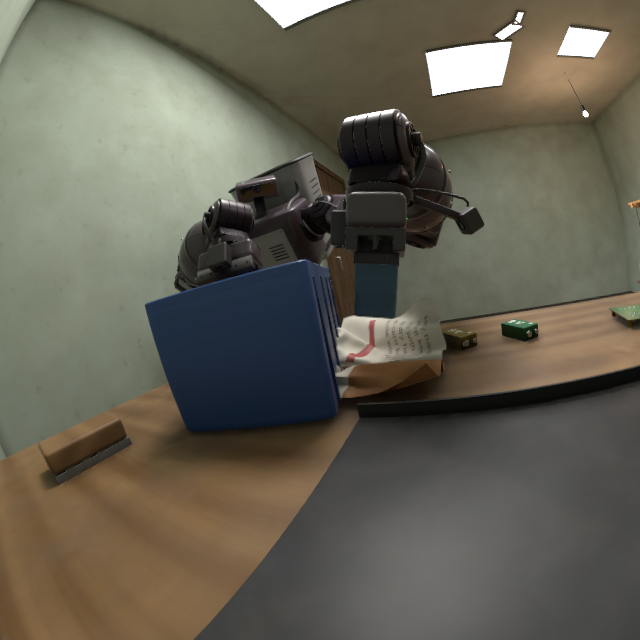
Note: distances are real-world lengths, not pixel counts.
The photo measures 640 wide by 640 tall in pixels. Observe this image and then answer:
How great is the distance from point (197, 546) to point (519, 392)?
209 mm

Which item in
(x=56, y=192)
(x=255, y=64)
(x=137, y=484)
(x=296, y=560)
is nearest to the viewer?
(x=296, y=560)

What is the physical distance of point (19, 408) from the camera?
0.437 meters

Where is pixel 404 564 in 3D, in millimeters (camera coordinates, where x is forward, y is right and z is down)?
(76, 32, 91)

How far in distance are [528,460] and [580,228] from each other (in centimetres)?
420.6

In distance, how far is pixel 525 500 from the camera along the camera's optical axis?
0.273 ft

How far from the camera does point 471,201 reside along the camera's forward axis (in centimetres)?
305.0

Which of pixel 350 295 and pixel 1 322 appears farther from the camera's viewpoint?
pixel 350 295

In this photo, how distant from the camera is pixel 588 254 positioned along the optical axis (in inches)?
97.45

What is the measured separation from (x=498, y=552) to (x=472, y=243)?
3.766 m

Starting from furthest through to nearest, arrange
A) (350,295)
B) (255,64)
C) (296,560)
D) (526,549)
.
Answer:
(350,295)
(255,64)
(296,560)
(526,549)

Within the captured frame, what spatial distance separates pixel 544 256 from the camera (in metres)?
2.780

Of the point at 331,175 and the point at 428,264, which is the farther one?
the point at 428,264

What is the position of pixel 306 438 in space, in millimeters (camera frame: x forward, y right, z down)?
(196, -10, 86)

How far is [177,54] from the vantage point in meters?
0.983

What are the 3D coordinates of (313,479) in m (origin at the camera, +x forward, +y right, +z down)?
(0.146, -0.004, 0.091)

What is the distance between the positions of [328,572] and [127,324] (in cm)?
100.1

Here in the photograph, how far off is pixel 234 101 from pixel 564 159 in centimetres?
391.5

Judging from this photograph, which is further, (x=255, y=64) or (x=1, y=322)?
(x=255, y=64)

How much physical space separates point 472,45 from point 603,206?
2839 mm

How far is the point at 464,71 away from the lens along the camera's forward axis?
61.44 inches

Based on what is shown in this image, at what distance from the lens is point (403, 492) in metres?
0.118

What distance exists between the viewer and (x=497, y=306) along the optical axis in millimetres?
3184
